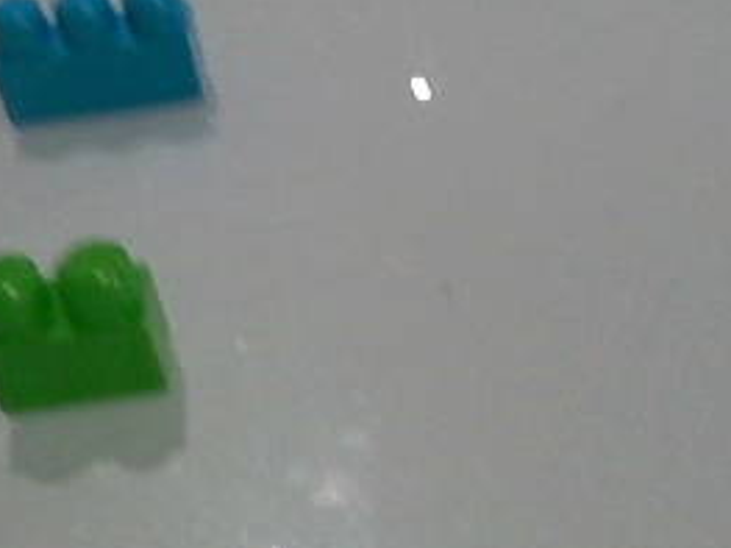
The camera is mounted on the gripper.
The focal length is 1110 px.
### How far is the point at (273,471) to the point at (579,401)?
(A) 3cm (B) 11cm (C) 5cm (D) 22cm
(B)

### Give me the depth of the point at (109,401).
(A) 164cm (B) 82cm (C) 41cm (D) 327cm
(C)

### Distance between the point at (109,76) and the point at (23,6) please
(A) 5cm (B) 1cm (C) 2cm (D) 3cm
(A)

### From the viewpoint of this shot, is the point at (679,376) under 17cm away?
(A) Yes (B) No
(B)

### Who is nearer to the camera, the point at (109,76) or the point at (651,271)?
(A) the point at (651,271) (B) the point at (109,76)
(A)

